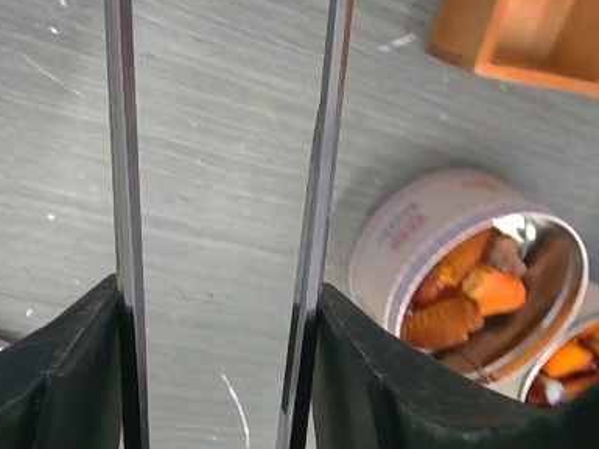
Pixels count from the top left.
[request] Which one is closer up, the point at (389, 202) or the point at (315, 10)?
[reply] the point at (315, 10)
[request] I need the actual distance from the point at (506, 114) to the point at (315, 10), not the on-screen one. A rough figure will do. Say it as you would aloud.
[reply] fifteen centimetres
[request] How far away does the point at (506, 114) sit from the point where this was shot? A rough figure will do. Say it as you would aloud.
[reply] forty-one centimetres
